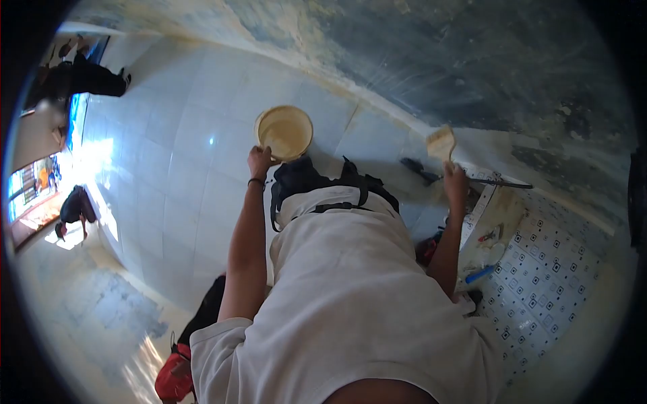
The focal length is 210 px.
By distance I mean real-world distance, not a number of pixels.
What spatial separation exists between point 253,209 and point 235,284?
196 millimetres

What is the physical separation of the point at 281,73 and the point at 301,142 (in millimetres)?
712

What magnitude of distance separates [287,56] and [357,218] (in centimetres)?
106.8

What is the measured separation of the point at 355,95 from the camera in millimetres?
1183

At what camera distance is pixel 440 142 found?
53.2cm

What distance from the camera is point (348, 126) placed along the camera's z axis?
4.142 feet

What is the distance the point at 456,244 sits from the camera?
401 mm

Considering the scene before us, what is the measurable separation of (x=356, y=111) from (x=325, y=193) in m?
0.944

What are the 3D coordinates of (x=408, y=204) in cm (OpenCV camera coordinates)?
(59.8, 3.2, 147.0)

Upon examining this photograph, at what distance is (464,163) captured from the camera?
3.862 feet

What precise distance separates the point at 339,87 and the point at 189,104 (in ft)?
3.537

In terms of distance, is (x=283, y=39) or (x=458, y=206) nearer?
(x=458, y=206)

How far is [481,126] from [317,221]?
2.274 feet

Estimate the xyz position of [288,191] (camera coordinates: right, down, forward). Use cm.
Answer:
(-10.8, -2.5, 56.1)

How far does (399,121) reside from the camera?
1.246 m

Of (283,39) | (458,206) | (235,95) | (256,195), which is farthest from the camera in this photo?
(235,95)

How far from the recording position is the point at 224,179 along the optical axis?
54.24 inches

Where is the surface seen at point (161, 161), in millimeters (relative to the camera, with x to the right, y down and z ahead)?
(-1354, -313, 1261)

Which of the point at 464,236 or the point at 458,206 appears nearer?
the point at 458,206

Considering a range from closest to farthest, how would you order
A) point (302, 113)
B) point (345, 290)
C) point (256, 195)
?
point (345, 290) → point (256, 195) → point (302, 113)

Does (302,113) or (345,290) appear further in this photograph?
(302,113)

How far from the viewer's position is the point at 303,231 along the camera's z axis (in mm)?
394

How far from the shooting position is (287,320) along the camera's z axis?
0.190 metres
